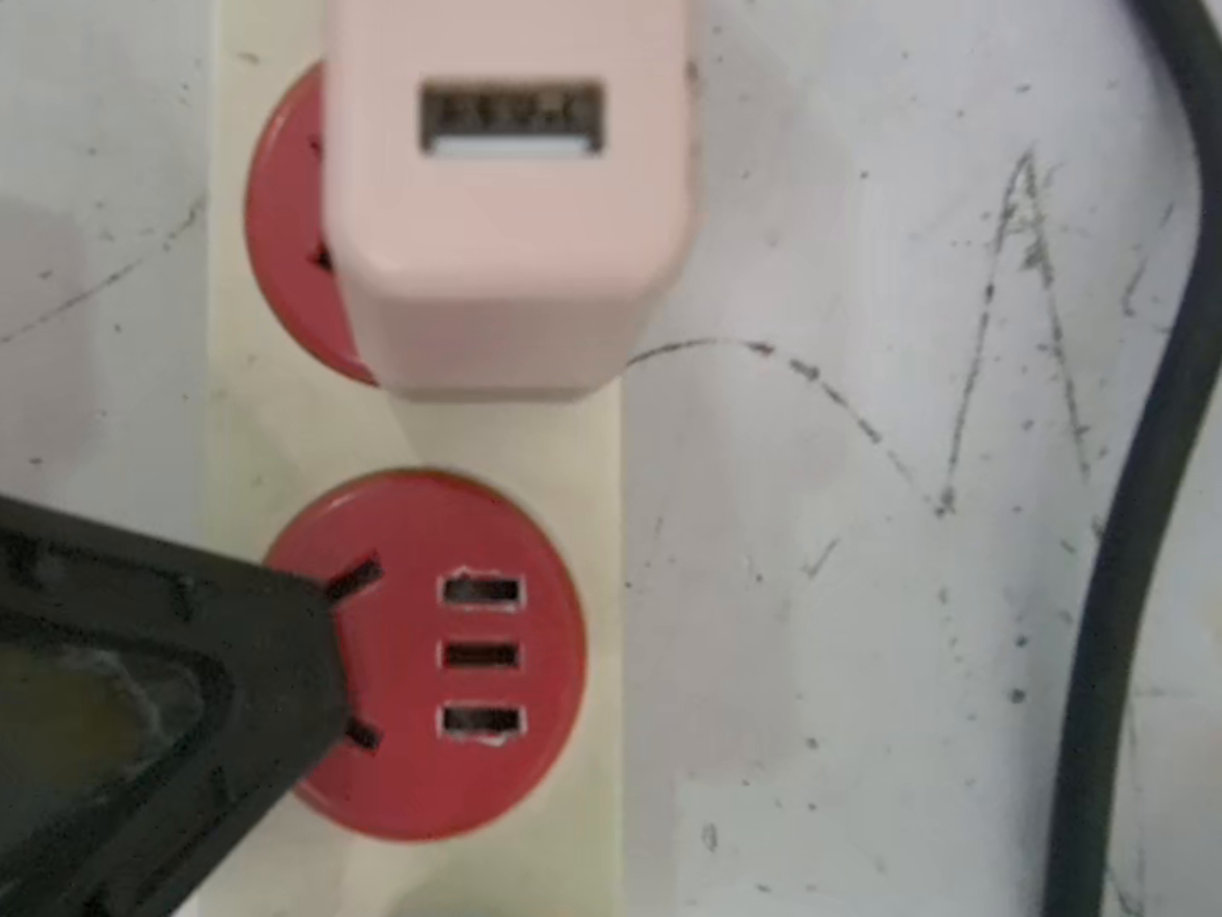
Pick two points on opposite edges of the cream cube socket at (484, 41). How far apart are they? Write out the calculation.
Real span ≈ 2.6 cm
Opposite edges: (328, 40), (691, 43)
Span in pixels = √((691 - 328)² + (43 - 40)²) = 363 px
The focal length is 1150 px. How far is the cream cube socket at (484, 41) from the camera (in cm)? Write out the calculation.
Depth = focal length · real span / span in pixels = 1150 · 2.6 / 363 = 8.2 cm
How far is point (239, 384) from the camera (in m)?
0.12
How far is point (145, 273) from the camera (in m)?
0.15
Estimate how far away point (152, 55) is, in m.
0.15
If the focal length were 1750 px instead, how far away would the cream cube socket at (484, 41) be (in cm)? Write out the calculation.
Depth = focal length · real span / span in pixels = 1750 · 2.6 / 363 = 12.5 cm
